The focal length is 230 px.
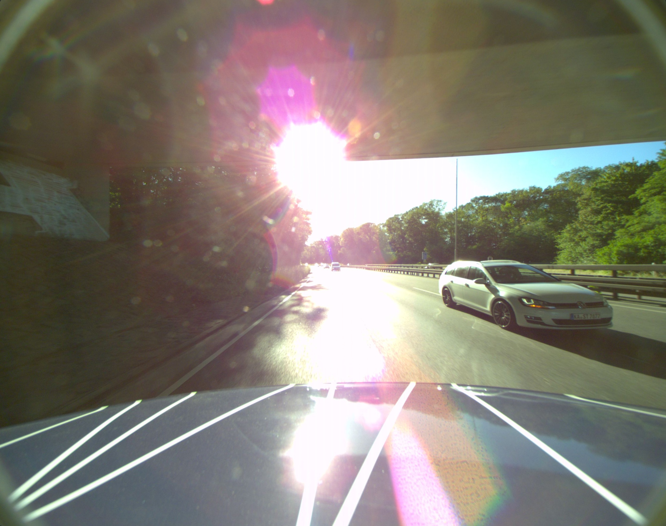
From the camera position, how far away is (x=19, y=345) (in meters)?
4.61

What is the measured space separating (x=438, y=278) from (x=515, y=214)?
87.4 m

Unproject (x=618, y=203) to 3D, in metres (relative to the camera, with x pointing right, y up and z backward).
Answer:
(39.45, 8.60, -32.46)

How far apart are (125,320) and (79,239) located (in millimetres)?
6057

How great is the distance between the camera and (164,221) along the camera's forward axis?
49.3 feet

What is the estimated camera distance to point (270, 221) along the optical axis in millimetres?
28976

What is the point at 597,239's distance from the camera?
31.8 meters

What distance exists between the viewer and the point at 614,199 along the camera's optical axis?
107 feet

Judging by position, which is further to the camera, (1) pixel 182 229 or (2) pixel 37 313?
(1) pixel 182 229

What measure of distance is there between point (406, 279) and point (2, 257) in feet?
68.8

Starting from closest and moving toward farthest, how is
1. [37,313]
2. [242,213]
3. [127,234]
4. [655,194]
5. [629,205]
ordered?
1. [37,313]
2. [127,234]
3. [242,213]
4. [655,194]
5. [629,205]

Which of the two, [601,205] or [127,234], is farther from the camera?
[601,205]

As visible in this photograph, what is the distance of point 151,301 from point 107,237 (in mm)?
5431

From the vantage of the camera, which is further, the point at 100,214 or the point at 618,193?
the point at 618,193

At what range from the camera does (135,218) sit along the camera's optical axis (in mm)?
13018

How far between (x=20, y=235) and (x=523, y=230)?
277 feet

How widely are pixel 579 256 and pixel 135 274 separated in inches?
1999

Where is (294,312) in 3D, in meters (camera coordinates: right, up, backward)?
(-1.42, -1.66, -8.34)

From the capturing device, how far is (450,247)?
79119 mm

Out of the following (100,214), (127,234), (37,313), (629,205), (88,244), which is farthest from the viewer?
(629,205)

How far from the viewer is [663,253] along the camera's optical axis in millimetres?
19326

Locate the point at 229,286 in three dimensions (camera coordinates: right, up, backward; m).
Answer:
(-5.67, -1.12, -12.70)

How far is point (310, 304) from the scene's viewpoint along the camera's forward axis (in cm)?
962
